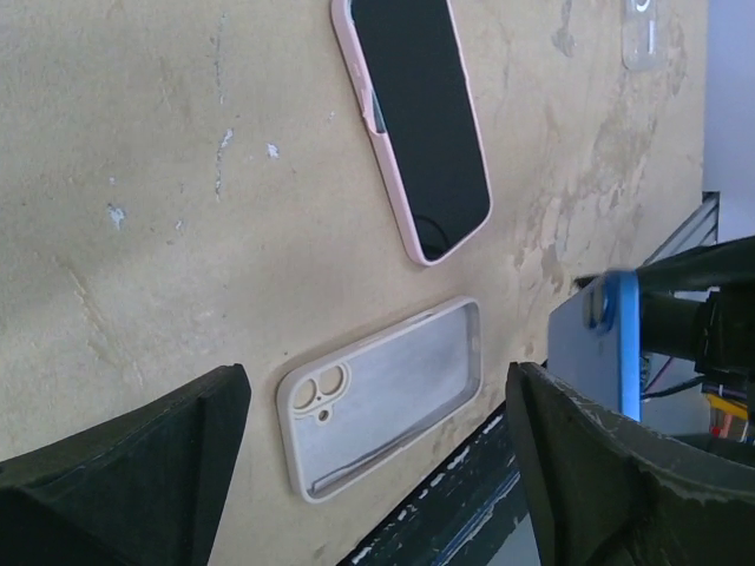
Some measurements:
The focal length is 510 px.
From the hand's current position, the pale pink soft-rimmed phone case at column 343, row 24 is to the left.
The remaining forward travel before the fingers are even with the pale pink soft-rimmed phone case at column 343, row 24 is seventeen centimetres.
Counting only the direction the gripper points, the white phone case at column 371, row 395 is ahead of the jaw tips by seven centimetres.
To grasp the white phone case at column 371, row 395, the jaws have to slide left.
